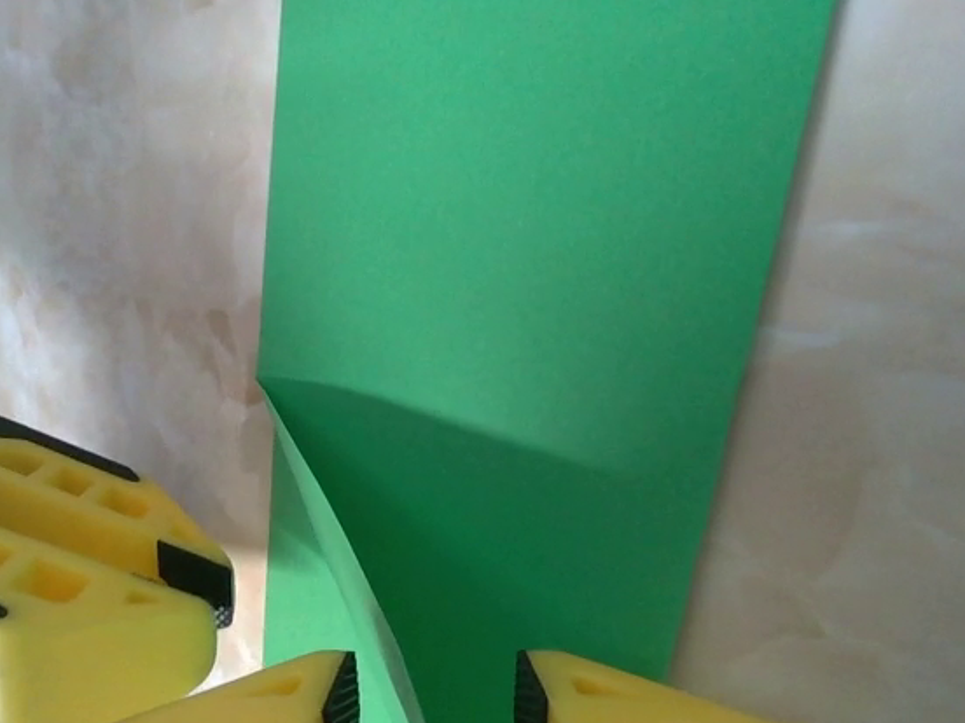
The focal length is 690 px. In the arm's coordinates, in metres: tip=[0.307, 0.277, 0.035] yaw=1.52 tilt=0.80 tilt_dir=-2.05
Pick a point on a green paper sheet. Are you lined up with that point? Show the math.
Green paper sheet: at (528, 194)
Spot straight below the gripper: (537, 628)
Error right in the picture ≈ -0.002 m
Error up in the picture ≈ 0.068 m
Picture right, in the arm's axes = (cos(yaw), sin(yaw)) = (cos(1.52), sin(1.52)) = (0.051, 0.999)
Picture up, in the arm's axes = (-sin(yaw), cos(yaw)) = (-0.999, 0.051)
Move = error right × picture right + error up × picture up = -0.002 × (0.051, 0.999) + 0.068 × (-0.999, 0.051) = (-0.068, 0.001) m
Goal = tip + move = (0.307, 0.277) + (-0.068, 0.001) = (0.239, 0.278) m
Length of the move = √((-0.068)² + 0.001²) = 0.068 m
Lined up (within 0.02 m)? 0.068 ≥ 0.02, so no
